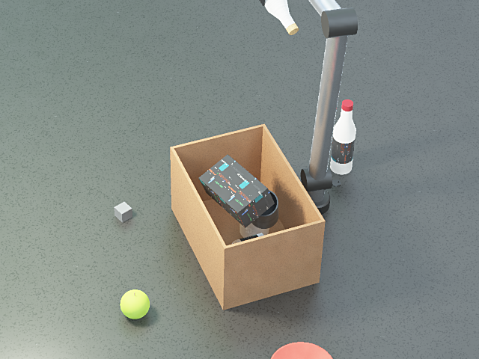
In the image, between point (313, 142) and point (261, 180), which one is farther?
point (261, 180)

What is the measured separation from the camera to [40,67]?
3794mm

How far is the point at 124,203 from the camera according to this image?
3332mm

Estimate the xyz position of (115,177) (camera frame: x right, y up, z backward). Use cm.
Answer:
(-33.8, 0.5, -345.3)

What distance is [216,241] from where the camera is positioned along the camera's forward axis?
3.02 meters

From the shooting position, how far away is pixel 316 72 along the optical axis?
3.81 m

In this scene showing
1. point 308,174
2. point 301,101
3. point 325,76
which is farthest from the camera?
point 301,101

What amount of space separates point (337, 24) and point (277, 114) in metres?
0.82

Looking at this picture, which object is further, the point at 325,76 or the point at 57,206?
the point at 57,206

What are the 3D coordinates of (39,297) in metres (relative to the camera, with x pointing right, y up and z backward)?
(-0.496, -0.292, -3.135)

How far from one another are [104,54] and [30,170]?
54.5 centimetres

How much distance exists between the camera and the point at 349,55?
3.87 meters

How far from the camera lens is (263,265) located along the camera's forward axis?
3.06 m

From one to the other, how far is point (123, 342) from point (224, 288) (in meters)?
0.28

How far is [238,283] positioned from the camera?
3.07 meters

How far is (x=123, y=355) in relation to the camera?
3008 mm

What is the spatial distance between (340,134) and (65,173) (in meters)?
0.76
